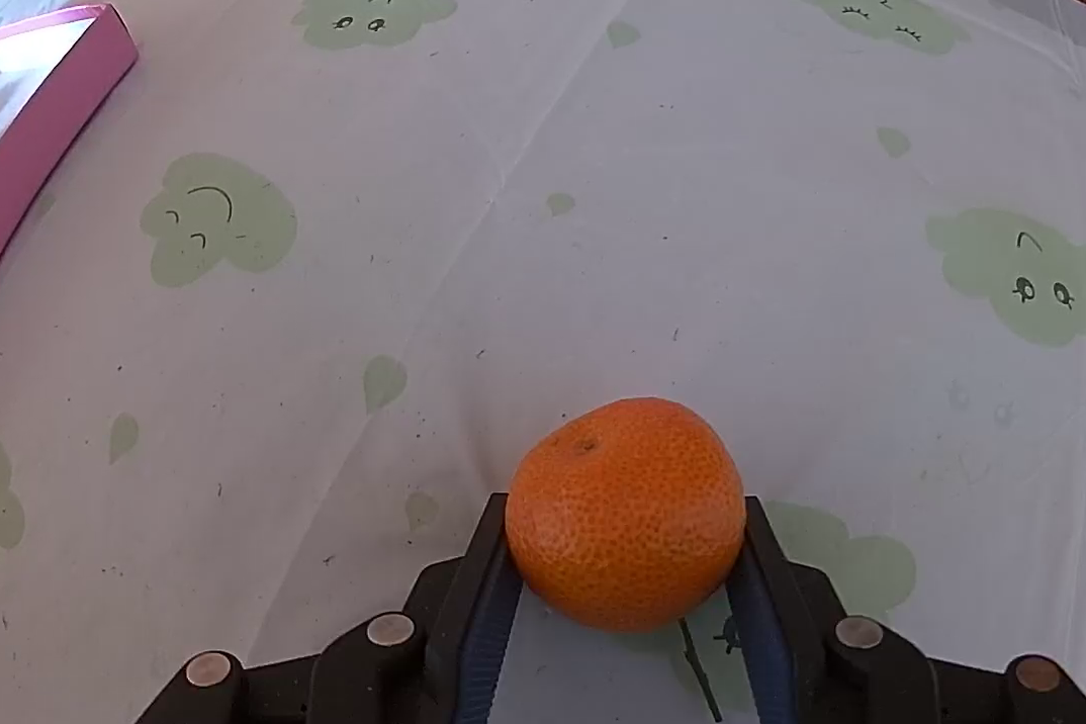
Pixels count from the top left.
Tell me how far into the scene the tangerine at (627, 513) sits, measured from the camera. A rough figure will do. I'd say 9 centimetres.
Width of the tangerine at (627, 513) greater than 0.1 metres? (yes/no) no
